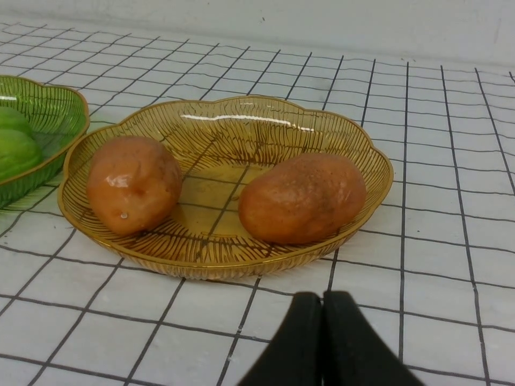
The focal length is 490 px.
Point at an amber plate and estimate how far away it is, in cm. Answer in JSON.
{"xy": [233, 135], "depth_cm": 47.2}
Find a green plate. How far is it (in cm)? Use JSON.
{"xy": [51, 105], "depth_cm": 48.5}
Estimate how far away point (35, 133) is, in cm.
47.6
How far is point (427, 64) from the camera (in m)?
0.723
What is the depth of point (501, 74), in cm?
69.5
